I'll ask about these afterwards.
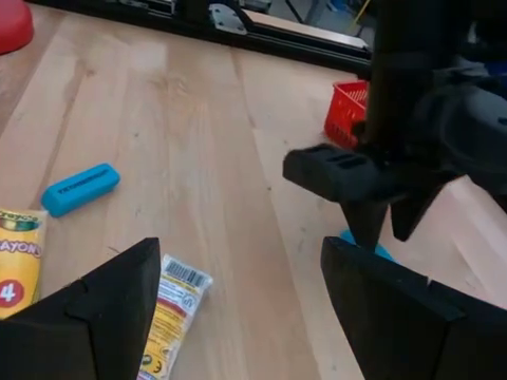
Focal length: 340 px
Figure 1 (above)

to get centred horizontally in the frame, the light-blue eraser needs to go right.
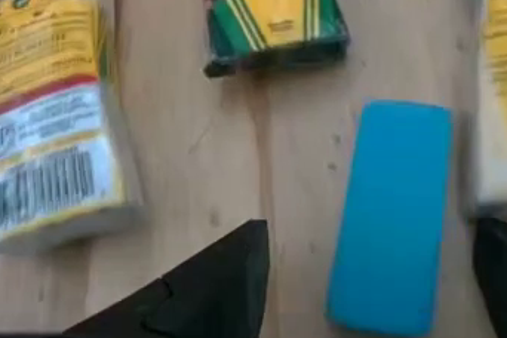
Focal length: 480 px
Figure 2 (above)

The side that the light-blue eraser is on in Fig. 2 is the right.
